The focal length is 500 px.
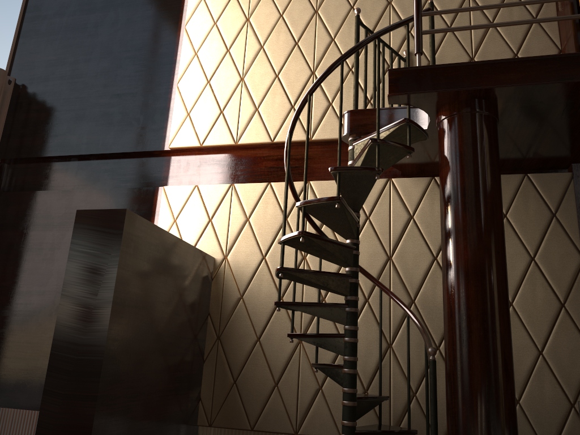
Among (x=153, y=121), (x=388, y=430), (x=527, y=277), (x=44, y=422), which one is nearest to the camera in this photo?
(x=44, y=422)

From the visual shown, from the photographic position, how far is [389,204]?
357 centimetres

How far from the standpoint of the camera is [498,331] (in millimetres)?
2315

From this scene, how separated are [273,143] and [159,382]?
196 cm

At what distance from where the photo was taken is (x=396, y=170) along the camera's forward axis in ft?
12.3

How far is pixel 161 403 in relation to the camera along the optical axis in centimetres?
296

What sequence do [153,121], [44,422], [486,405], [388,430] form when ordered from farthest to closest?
[153,121] > [388,430] > [44,422] > [486,405]

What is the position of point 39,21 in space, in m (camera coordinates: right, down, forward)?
(-2.50, -1.95, 5.01)

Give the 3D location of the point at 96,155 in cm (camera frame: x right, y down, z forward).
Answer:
(-170, -54, 440)

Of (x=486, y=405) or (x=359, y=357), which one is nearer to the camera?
(x=486, y=405)

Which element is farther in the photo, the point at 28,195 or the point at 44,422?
the point at 28,195

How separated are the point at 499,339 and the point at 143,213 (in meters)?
2.85

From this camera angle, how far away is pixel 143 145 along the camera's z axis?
14.0 ft

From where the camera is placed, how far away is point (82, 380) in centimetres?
242

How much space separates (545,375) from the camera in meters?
3.03

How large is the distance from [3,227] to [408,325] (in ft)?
11.6

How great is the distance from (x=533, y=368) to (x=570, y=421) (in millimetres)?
337

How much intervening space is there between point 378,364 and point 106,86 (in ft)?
11.0

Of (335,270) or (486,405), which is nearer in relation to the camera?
(486,405)

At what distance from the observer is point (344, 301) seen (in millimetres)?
3447

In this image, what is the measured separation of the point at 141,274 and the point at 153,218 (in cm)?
132

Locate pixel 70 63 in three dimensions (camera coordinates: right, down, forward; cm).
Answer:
(-207, -146, 474)

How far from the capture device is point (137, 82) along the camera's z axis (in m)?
4.48
